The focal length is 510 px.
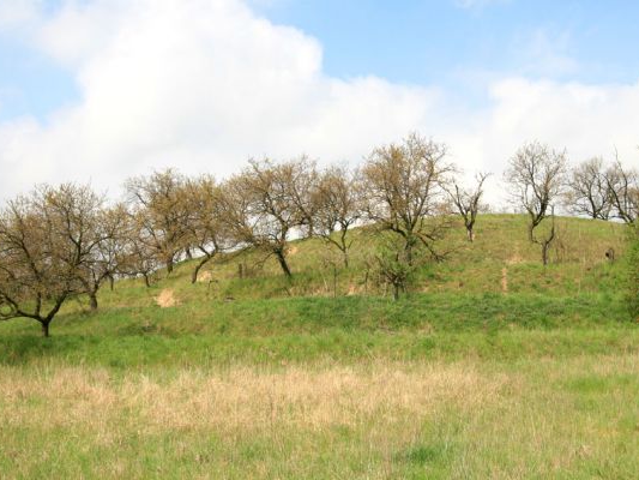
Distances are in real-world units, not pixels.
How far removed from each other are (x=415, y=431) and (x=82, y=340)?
21617 millimetres

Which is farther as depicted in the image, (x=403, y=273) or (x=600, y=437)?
(x=403, y=273)

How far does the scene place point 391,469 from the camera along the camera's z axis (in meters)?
7.06

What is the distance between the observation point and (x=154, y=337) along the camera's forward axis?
82.0 ft

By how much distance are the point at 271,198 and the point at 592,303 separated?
78.7 ft

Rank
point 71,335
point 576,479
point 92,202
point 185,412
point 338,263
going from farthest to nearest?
point 338,263 > point 92,202 > point 71,335 > point 185,412 > point 576,479

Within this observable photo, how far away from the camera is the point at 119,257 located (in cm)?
3349

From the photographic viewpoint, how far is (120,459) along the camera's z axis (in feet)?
26.6

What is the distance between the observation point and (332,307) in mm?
28009

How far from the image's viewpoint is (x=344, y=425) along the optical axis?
9.74 meters

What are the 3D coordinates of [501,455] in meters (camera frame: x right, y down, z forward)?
(2.67, 3.15, 7.47)

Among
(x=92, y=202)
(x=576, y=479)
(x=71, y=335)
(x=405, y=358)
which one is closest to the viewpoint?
(x=576, y=479)

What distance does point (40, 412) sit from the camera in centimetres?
1177

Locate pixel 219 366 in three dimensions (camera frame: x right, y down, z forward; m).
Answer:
(-3.70, 4.71, 19.12)

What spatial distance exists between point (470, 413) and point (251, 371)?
24.5ft

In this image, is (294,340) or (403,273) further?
(403,273)

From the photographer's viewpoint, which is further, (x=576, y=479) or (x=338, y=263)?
(x=338, y=263)

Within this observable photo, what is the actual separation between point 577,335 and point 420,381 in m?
11.1

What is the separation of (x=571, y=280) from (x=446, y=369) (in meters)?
19.9

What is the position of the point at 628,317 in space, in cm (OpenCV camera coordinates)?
(1454, 364, 2394)

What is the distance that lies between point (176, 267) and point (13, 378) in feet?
126

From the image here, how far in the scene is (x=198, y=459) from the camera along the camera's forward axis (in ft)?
26.1

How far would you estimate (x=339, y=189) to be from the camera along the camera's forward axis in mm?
43828
